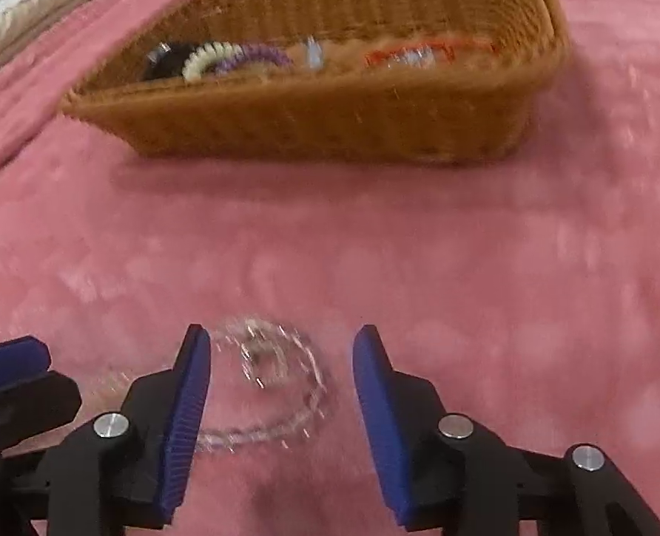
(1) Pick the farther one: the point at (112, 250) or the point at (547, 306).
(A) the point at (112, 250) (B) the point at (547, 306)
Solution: A
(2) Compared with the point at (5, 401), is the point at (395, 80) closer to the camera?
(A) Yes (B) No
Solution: B
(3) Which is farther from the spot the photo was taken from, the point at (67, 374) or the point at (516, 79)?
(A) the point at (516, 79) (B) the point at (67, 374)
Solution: B
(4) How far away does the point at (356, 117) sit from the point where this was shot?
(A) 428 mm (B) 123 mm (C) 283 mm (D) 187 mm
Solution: D
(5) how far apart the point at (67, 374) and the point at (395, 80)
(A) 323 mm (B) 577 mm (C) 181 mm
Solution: C
